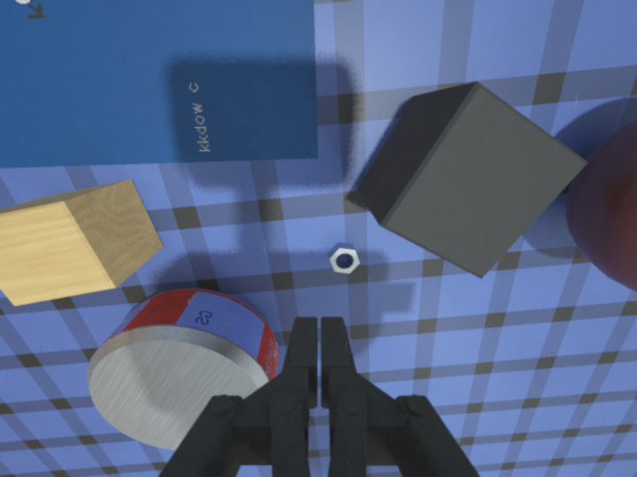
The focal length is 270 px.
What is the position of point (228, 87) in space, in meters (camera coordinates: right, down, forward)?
(-0.035, -0.058, 0.102)

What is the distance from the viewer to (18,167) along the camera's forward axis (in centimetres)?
11.2

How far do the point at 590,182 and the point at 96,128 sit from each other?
0.616 ft

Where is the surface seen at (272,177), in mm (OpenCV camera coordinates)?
(-20, -27, 117)

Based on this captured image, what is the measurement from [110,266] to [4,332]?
12.0cm

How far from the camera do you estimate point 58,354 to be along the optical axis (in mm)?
156

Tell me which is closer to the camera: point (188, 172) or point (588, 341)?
point (188, 172)

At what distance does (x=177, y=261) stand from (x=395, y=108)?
0.12m

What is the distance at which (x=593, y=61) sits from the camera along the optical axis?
0.10 meters

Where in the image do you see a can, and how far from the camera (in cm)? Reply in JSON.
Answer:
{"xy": [179, 362], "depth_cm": 11.3}

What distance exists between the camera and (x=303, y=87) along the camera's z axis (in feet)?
0.34

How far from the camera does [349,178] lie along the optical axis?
0.12 m

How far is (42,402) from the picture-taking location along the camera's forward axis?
6.78 inches

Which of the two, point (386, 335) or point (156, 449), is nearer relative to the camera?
point (386, 335)

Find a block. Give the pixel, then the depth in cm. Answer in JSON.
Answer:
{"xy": [465, 176], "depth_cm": 7.3}

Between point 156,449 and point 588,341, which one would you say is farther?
point 156,449

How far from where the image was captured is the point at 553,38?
3.89 inches

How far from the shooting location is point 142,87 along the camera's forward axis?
0.10 m

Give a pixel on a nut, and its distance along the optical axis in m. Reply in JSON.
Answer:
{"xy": [346, 264], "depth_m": 0.133}

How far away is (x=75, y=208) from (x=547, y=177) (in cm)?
14.3
